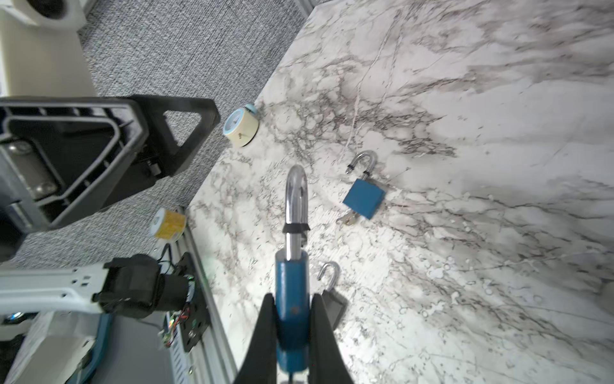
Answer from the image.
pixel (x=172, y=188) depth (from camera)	66.9 cm
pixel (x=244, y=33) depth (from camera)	63.7 cm
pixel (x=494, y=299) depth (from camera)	18.0 cm
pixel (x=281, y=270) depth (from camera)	7.7 cm
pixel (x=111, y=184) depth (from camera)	12.3 cm
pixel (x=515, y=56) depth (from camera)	24.5 cm
